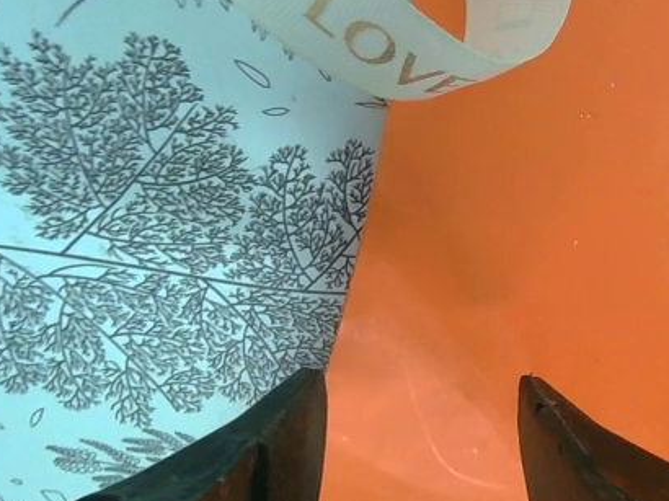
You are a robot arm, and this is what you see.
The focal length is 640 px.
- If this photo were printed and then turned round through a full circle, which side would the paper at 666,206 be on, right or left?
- Right.
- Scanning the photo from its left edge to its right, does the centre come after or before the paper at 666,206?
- Before.
